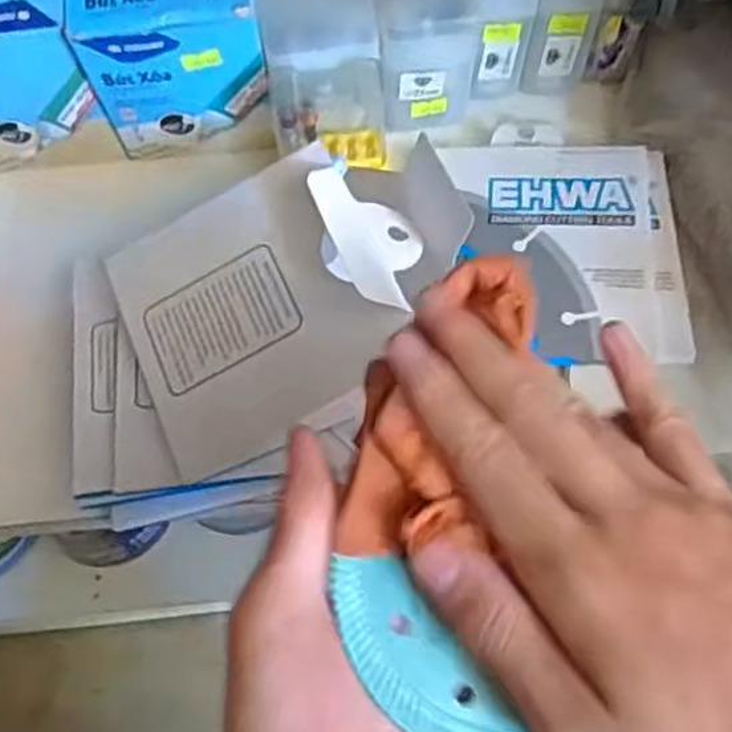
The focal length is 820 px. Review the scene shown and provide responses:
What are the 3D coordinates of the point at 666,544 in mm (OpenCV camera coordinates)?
(83, 49, 230)

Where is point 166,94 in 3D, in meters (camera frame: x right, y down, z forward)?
(-0.109, -0.148, 0.437)

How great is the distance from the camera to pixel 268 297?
38.5 centimetres

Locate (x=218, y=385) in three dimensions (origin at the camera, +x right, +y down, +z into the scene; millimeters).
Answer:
(-70, 9, 384)

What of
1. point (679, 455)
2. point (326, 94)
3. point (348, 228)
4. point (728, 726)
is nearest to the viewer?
point (728, 726)

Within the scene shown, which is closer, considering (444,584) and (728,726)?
(728,726)

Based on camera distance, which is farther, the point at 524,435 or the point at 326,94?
the point at 326,94

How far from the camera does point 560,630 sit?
0.225m

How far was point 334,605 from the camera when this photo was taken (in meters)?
0.243

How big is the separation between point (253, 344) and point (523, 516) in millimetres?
186

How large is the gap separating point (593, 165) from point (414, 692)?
1.052 feet

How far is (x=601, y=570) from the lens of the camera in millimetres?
223

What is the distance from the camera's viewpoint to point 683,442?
26.5 centimetres

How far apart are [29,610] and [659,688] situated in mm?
619

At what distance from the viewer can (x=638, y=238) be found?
438 millimetres

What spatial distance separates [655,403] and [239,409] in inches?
7.79

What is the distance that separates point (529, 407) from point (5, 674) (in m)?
0.636

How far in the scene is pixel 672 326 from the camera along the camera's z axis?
418 millimetres

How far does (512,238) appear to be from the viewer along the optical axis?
446mm

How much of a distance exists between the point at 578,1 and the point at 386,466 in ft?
1.058

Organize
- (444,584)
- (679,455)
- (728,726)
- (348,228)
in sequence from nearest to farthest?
(728,726)
(444,584)
(679,455)
(348,228)

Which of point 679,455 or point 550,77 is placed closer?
point 679,455

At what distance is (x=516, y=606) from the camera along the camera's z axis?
230 mm
